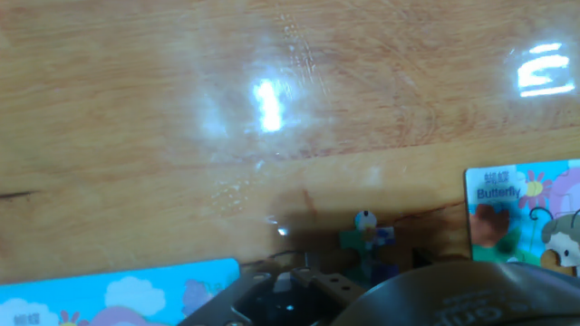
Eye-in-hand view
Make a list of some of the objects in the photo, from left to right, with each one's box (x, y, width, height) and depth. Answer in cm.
- blue butterfly puzzle board: [0, 259, 239, 67]; 22.5 cm
- small colorful puzzle piece: [340, 211, 59, 76]; 23.3 cm
- blue butterfly puzzle board: [465, 159, 115, 109]; 23.3 cm

